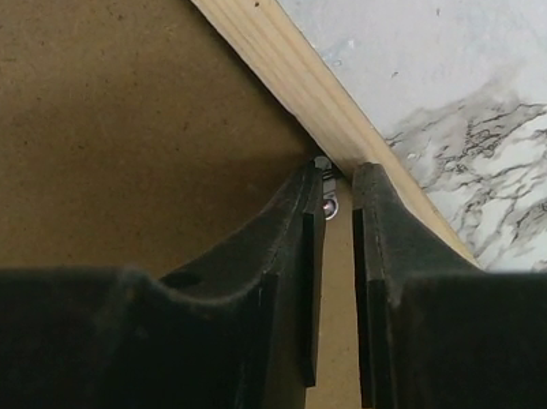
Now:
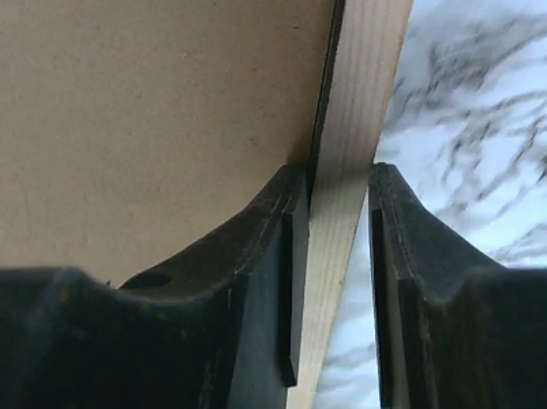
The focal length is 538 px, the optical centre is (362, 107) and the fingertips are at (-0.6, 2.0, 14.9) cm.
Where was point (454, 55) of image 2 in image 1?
[481, 129]
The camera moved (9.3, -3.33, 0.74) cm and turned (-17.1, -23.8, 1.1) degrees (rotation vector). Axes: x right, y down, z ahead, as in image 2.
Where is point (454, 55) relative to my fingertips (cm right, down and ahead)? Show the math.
Match in image 1: (481, 129)
Lens distortion: small
Without the rotation = (481, 129) rotated by (17.1, 23.8, -1.1) degrees = (768, -56)
Parallax in x = 768 − 454 = 314 px
Pixels from centre = 768 − 362 = 406 px
Depth = (focal length × move right − pixels from centre × move ahead) ÷ parallax = (538 × 9.3 − 406 × 0.74) ÷ 314 = (5003.4 − 300.44) ÷ 314 = 4702.96 ÷ 314 = 15.0 cm
Right of the camera = (x − centre x) × depth ÷ focal length = (454 − 362) × 15.0 ÷ 538 = 2.6 cm
Down from the camera = (y − centre y) × depth ÷ focal length = (55 − 107) × 15.0 ÷ 538 = -1.4 cm
Offset = (right, down, depth) − fingertips = (2.6, -1.4, 15.0) − (-0.6, 2.0, 14.9) = (3.2, -3.4, 0.1) cm
Between the fingers? no
